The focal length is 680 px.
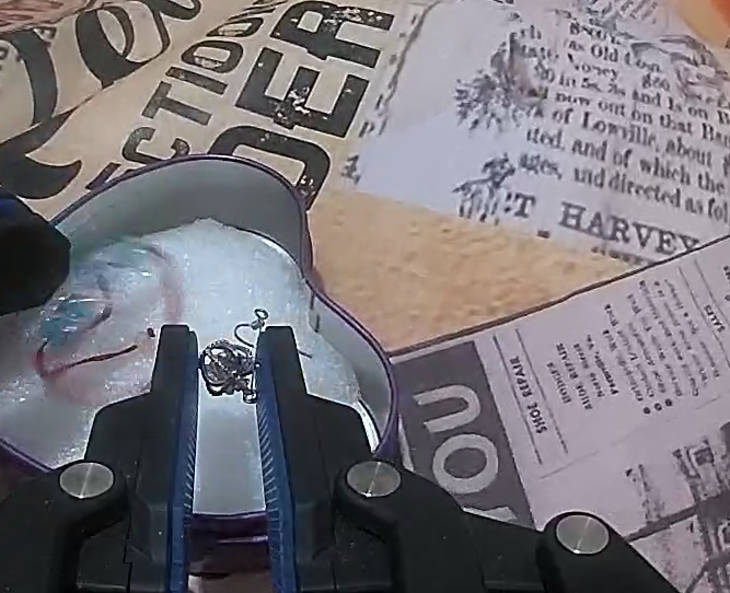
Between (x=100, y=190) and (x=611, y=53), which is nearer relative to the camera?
(x=100, y=190)

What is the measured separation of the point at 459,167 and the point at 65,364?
135mm

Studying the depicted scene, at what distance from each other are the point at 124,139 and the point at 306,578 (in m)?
0.184

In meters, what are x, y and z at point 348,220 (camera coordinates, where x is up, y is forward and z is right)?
(0.023, 0.204, -0.005)

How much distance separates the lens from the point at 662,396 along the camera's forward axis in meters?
0.168

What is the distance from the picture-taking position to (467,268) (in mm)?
194

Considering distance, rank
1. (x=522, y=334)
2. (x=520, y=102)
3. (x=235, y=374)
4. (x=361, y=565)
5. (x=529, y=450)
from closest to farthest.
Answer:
(x=361, y=565) → (x=235, y=374) → (x=529, y=450) → (x=522, y=334) → (x=520, y=102)

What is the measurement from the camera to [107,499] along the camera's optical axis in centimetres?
7.5

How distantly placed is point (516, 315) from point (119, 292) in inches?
4.14

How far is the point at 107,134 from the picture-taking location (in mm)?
217

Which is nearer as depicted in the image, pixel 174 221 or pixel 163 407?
pixel 163 407

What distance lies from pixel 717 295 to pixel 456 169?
0.094 metres

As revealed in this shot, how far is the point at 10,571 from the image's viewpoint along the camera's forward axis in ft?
0.201

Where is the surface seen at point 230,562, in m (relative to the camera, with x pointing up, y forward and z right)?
(-0.060, 0.140, -0.027)

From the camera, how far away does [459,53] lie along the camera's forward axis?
238 mm

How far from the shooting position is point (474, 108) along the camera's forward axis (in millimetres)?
225

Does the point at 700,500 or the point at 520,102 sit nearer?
the point at 700,500

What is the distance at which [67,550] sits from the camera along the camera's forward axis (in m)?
0.067

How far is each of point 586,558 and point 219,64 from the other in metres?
0.210

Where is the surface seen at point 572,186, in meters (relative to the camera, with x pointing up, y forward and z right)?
(0.033, 0.210, 0.068)

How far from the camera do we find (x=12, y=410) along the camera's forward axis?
125mm

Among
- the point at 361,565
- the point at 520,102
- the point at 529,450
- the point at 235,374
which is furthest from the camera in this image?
the point at 520,102

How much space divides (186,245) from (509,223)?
96 millimetres
